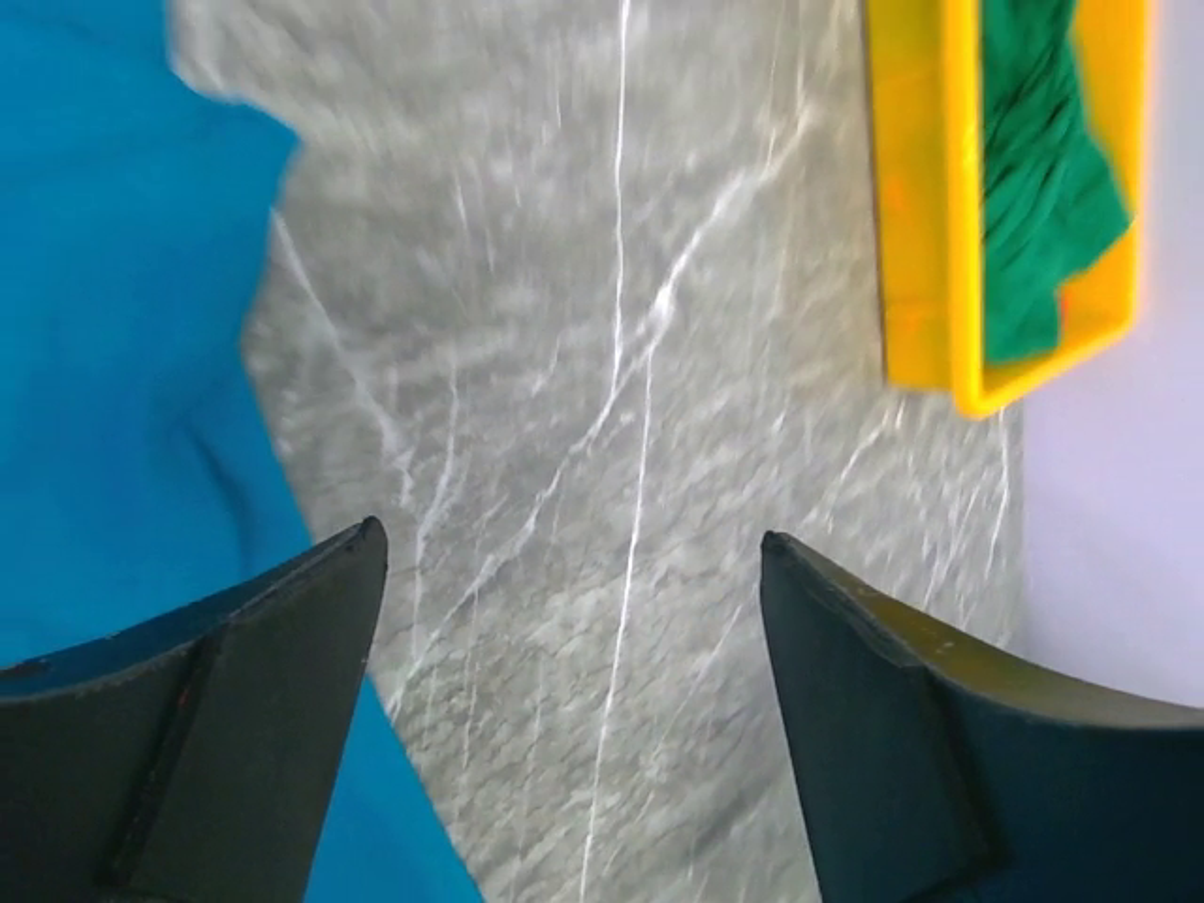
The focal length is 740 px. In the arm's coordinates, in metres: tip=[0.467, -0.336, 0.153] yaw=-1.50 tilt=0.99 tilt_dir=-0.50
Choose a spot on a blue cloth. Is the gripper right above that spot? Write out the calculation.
Blue cloth: at (147, 499)
Spot straight below the gripper: (336, 473)
Offset right in the picture ≈ -0.057 m
Offset up in the picture ≈ -0.003 m
Picture right, in the arm's axes = (cos(yaw), sin(yaw)) = (cos(-1.50), sin(-1.50)) = (0.071, -0.997)
Picture up, in the arm's axes = (-sin(yaw), cos(yaw)) = (0.997, 0.071)
Move = offset right × picture right + offset up × picture up = -0.057 × (0.071, -0.997) + (-0.003) × (0.997, 0.071) = (-0.007, 0.057) m
Goal = tip + move = (0.467, -0.336) + (-0.007, 0.057) = (0.460, -0.279) m
Length of the move = √((-0.007)² + 0.057²) = 0.057 m
Lined up (within 0.02 m)? 0.057 ≥ 0.02, so no
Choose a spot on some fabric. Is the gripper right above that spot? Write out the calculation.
Fabric: at (1026, 192)
Spot straight below the gripper: (336, 473)
Offset right in the picture ≈ 0.366 m
Offset up in the picture ≈ 0.140 m
Picture right, in the arm's axes = (cos(yaw), sin(yaw)) = (cos(-1.50), sin(-1.50)) = (0.071, -0.997)
Picture up, in the arm's axes = (-sin(yaw), cos(yaw)) = (0.997, 0.071)
Move = offset right × picture right + offset up × picture up = 0.366 × (0.071, -0.997) + 0.140 × (0.997, 0.071) = (0.166, -0.355) m
Goal = tip + move = (0.467, -0.336) + (0.166, -0.355) = (0.633, -0.691) m
Length of the move = √(0.166² + (-0.355)²) = 0.392 m
Lined up (within 0.02 m)? 0.392 ≥ 0.02, so no
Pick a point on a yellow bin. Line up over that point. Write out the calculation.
Yellow bin: at (922, 42)
Spot straight below the gripper: (336, 473)
Offset right in the picture ≈ 0.283 m
Offset up in the picture ≈ 0.205 m
Picture right, in the arm's axes = (cos(yaw), sin(yaw)) = (cos(-1.50), sin(-1.50)) = (0.071, -0.997)
Picture up, in the arm's axes = (-sin(yaw), cos(yaw)) = (0.997, 0.071)
Move = offset right × picture right + offset up × picture up = 0.283 × (0.071, -0.997) + 0.205 × (0.997, 0.071) = (0.224, -0.268) m
Goal = tip + move = (0.467, -0.336) + (0.224, -0.268) = (0.691, -0.604) m
Length of the move = √(0.224² + (-0.268)²) = 0.349 m
Lined up before moving (within 0.02 m)? 0.349 ≥ 0.02, so no
